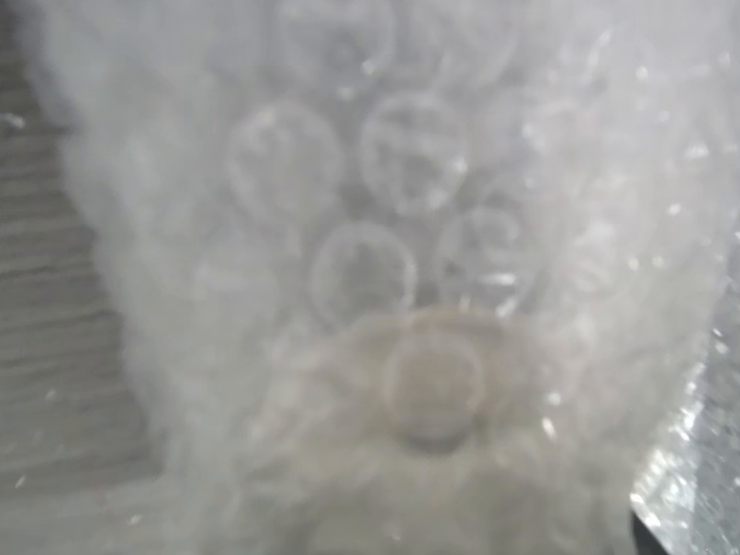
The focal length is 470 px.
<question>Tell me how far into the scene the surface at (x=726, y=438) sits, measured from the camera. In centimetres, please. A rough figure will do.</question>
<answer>About 11 cm.</answer>
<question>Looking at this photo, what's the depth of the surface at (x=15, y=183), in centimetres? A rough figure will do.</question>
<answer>About 10 cm.</answer>
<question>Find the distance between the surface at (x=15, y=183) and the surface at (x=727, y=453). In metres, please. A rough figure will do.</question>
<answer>About 0.17 m.</answer>
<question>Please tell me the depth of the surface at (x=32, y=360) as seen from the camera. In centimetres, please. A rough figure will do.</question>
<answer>About 11 cm.</answer>
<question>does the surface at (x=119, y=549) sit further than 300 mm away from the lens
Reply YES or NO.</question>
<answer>NO.</answer>
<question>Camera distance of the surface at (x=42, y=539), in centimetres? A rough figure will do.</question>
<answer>About 12 cm.</answer>
